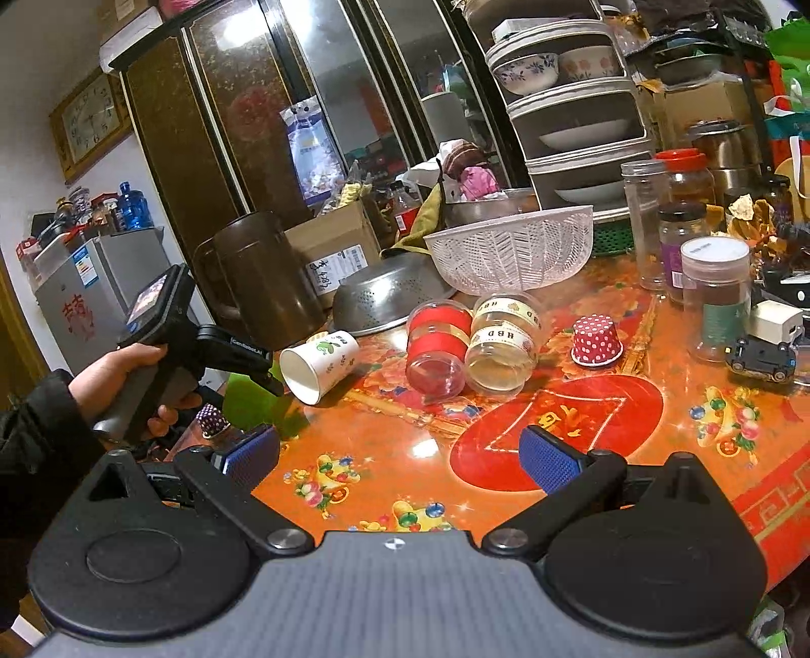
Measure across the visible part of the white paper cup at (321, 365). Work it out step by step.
Physical span ≈ 5.6 cm
Opposite edges: (313, 341), (330, 389)
Apparent span = √((330 - 313)² + (389 - 341)²) = 51 px
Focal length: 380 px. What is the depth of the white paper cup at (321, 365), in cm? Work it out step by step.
Distance from the camera = focal length · physical span / apparent span = 380 · 5.6 / 51 = 41.7 cm
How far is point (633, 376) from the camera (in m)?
0.259
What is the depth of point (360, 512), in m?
0.247
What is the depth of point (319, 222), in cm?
73.9
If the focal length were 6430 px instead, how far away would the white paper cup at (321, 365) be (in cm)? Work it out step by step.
Distance from the camera = focal length · physical span / apparent span = 6430 · 5.6 / 51 = 706.0 cm
